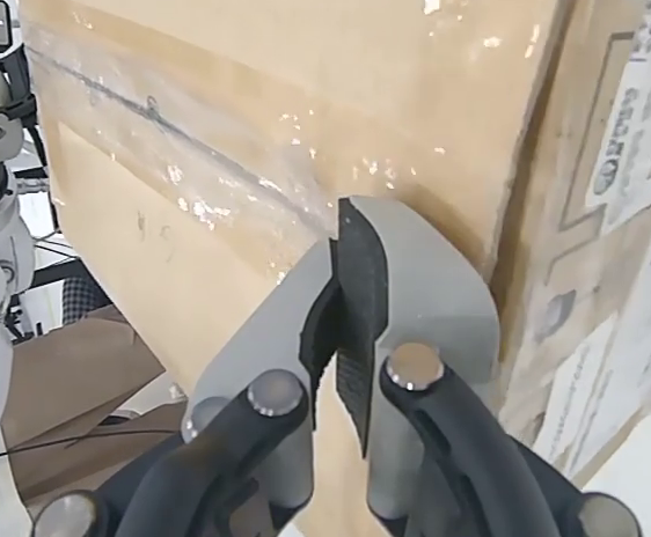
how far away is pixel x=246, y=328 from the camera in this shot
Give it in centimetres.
Approximately 10.1 cm.
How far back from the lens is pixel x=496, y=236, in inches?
Its depth is about 3.8 in.
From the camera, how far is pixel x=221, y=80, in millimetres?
148 mm.
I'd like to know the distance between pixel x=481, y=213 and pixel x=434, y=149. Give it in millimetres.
About 14 mm apart.
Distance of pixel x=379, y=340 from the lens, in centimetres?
That's 8.7 cm.
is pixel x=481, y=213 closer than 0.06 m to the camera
no
